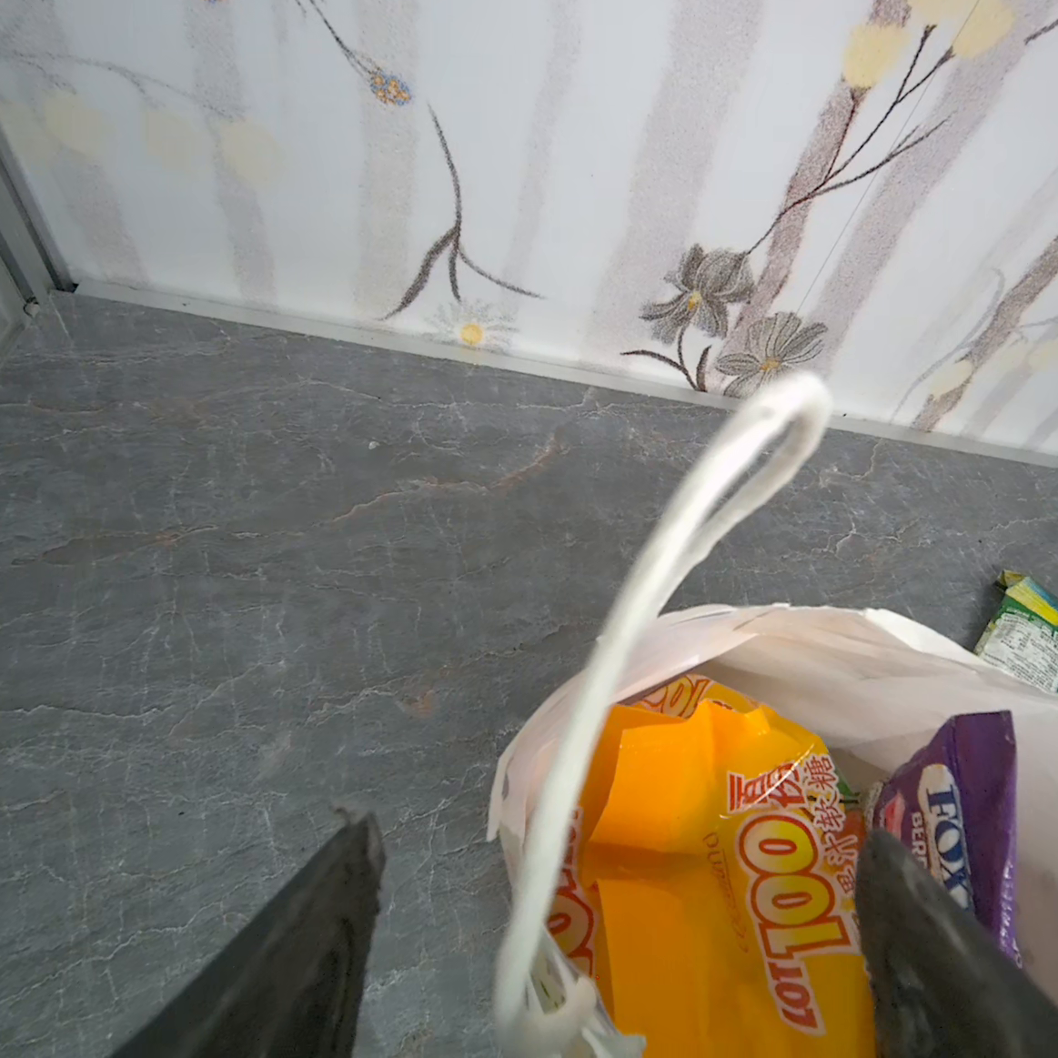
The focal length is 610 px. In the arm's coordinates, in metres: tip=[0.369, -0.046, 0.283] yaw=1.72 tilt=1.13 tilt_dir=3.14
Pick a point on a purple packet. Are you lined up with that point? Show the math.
Purple packet: at (947, 801)
Spot straight below the gripper: (446, 950)
Gap right in the picture ≈ 0.112 m
Gap up in the picture ≈ 0.023 m
Picture right, in the arm's axes = (cos(yaw), sin(yaw)) = (cos(1.72), sin(1.72)) = (-0.149, 0.989)
Picture up, in the arm's axes = (-sin(yaw), cos(yaw)) = (-0.989, -0.149)
Move = gap right · picture right + gap up · picture up = 0.112 · (-0.149, 0.989) + 0.023 · (-0.989, -0.149) = (-0.039, 0.107) m
Target = tip + move = (0.369, -0.046) + (-0.039, 0.107) = (0.330, 0.061) m
Distance to move = √((-0.039)² + 0.107²) = 0.114 m
Lined up (within 0.02 m)? 0.114 ≥ 0.02, so no
